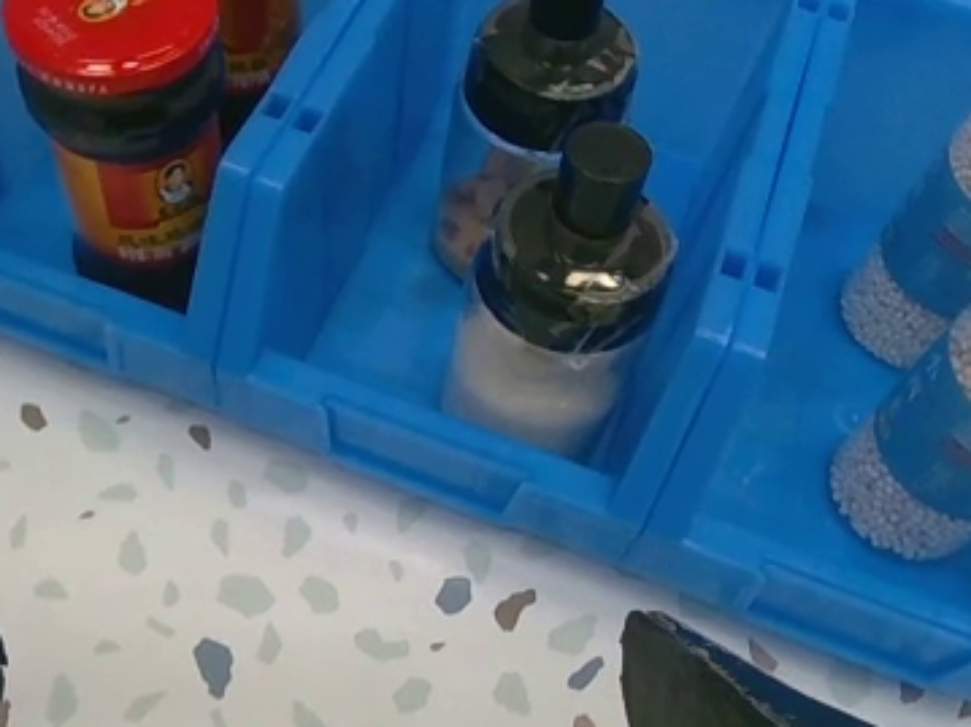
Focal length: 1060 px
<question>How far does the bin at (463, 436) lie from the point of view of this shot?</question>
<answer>13.9 inches</answer>
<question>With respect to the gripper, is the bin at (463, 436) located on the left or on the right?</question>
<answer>right</answer>
